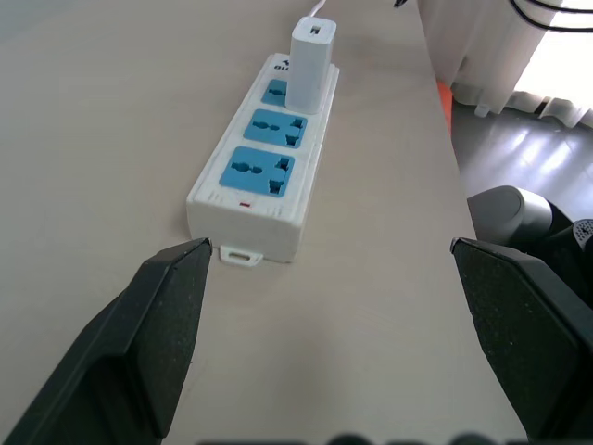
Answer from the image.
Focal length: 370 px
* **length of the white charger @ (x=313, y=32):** 5.6 centimetres
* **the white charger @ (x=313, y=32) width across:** 2.3 centimetres
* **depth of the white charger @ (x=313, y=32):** 21.2 centimetres
